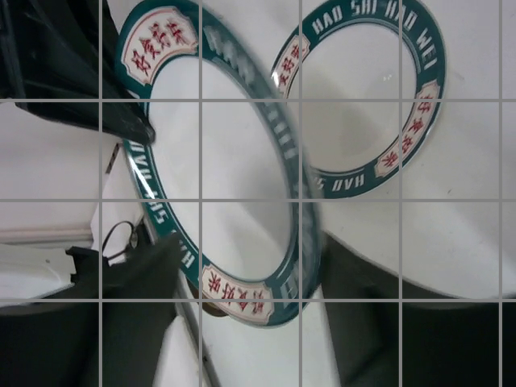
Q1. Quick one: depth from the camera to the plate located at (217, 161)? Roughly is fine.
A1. 18 cm

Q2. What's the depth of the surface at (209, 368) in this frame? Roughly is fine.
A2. 43 cm

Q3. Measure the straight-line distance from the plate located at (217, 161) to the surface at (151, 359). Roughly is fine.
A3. 11 cm

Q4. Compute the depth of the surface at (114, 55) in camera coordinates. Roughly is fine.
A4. 19 cm

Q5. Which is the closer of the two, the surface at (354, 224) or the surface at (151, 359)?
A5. the surface at (151, 359)

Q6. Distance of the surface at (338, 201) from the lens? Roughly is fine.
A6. 29 cm

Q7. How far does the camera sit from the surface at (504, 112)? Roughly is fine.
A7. 20 cm

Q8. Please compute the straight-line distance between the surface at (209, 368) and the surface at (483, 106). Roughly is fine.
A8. 43 cm

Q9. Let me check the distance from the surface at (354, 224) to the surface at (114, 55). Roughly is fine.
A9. 22 cm

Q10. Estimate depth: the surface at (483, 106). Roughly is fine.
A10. 21 cm

